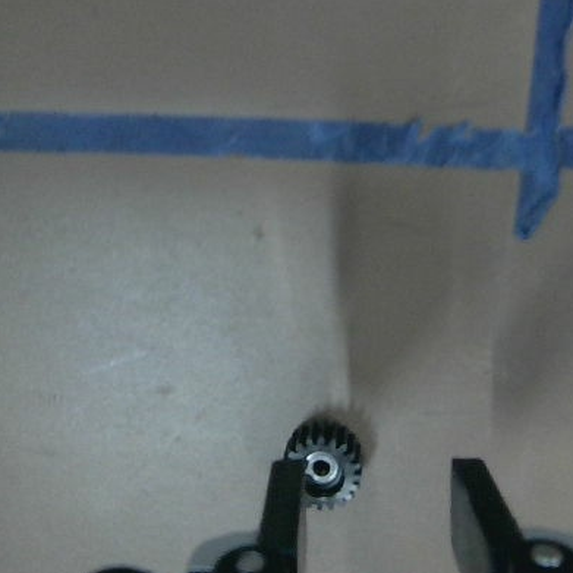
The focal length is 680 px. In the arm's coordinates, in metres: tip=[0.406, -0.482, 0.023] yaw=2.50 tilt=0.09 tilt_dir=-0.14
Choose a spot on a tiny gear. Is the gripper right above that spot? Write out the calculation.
Tiny gear: at (326, 444)
Where the gripper would land: (377, 445)
Gap right in the picture: about -0.014 m
Gap up in the picture: about 0.003 m
Picture right, in the arm's axes = (cos(yaw), sin(yaw)) = (cos(2.50), sin(2.50)) = (-0.801, 0.598)
Picture up, in the arm's axes = (-sin(yaw), cos(yaw)) = (-0.598, -0.801)
Move = gap right * picture right + gap up * picture up = -0.014 * (-0.801, 0.598) + 0.003 * (-0.598, -0.801) = (0.009, -0.011) m
Target = tip + move = (0.406, -0.482) + (0.009, -0.011) = (0.415, -0.493) m
Length of the move = sqrt(0.009^2 + (-0.011)^2) = 0.014 m
Lined up (within 0.02 m)? 0.014 < 0.02, so yes
